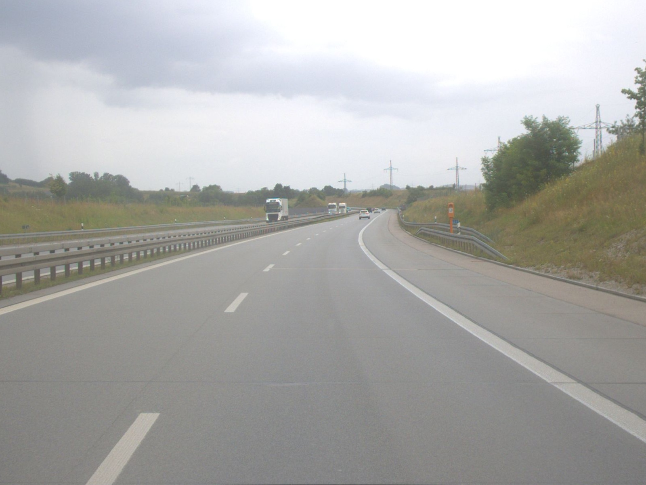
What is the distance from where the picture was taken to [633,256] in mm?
35871

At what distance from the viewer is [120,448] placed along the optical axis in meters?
9.11

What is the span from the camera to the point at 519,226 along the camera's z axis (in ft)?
242

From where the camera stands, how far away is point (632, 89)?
210 feet

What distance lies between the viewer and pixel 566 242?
4974 cm

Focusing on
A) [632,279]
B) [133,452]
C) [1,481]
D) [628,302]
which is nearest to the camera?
[1,481]

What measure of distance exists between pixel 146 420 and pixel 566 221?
51.9 metres

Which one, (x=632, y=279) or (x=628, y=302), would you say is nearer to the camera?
(x=628, y=302)

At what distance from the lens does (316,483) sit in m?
8.07

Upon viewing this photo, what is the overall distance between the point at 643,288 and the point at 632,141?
52281 mm

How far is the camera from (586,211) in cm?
5668

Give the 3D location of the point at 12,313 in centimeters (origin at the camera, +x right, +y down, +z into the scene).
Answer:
(-485, 111, 2162)

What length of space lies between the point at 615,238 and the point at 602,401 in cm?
3156

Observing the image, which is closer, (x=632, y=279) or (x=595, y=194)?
(x=632, y=279)

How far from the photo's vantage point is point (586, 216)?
56.6 m

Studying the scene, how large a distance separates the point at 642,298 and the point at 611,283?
3.75 meters

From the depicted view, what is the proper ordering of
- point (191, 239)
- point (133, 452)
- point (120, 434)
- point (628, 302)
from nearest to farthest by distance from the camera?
1. point (133, 452)
2. point (120, 434)
3. point (628, 302)
4. point (191, 239)

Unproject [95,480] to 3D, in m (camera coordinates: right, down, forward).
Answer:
(-1.31, 1.36, 7.98)

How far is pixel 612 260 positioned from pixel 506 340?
20115mm

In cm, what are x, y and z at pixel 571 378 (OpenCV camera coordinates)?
(241, 131, 1344)

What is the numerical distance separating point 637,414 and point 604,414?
0.84 feet

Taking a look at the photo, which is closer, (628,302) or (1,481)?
(1,481)

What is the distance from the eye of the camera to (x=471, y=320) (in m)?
20.8
